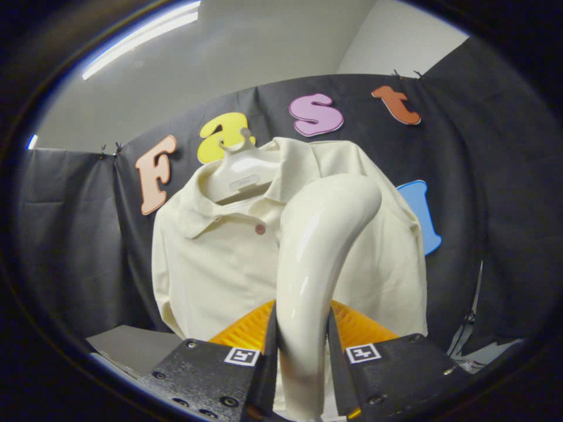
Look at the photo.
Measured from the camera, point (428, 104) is 22.0 inches away.
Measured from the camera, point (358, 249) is 9.1 inches away.
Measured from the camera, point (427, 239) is 19.2 inches away.
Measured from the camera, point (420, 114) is 22.1 inches away.
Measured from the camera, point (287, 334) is 3.7 inches away.
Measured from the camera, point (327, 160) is 10.9 inches away.
